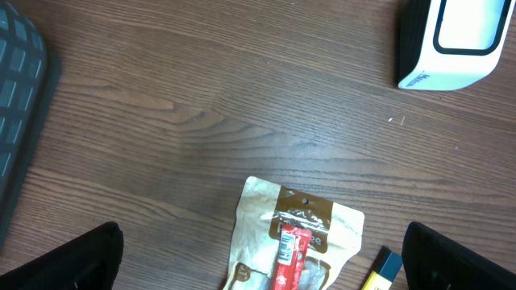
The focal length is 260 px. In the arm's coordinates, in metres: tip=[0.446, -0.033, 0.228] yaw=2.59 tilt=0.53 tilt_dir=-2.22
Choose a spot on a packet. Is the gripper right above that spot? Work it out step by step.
Packet: pixel (275, 205)
Going straight down, the gripper lands at: (247, 186)
Gap right in the image ≈ 0.033 m
Gap up in the image ≈ -0.023 m
Image right, in the arm's axes = (cos(yaw), sin(yaw)) = (cos(2.59), sin(2.59)) = (-0.852, 0.524)
Image up, in the arm's axes = (-sin(yaw), cos(yaw)) = (-0.524, -0.852)
Move = gap right * image right + gap up * image up = 0.033 * (-0.852, 0.524) + (-0.023) * (-0.524, -0.852) = (-0.016, 0.037) m
Goal = tip + move = (0.446, -0.033) + (-0.016, 0.037) = (0.430, 0.004) m
Length of the move = sqrt((-0.016)^2 + 0.037^2) = 0.040 m
Lined up (within 0.02 m)? 0.040 >= 0.02, so no
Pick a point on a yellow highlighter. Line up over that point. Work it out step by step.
Yellow highlighter: pixel (384, 273)
Going straight down, the gripper lands at: (247, 186)
Gap right in the image ≈ 0.166 m
Gap up in the image ≈ -0.103 m
Image right, in the arm's axes = (cos(yaw), sin(yaw)) = (cos(2.59), sin(2.59)) = (-0.852, 0.524)
Image up, in the arm's axes = (-sin(yaw), cos(yaw)) = (-0.524, -0.852)
Move = gap right * image right + gap up * image up = 0.166 * (-0.852, 0.524) + (-0.103) * (-0.524, -0.852) = (-0.087, 0.175) m
Goal = tip + move = (0.446, -0.033) + (-0.087, 0.175) = (0.359, 0.142) m
Length of the move = sqrt((-0.087)^2 + 0.175^2) = 0.195 m
Lined up before moving (within 0.02 m)? 0.195 >= 0.02, so no
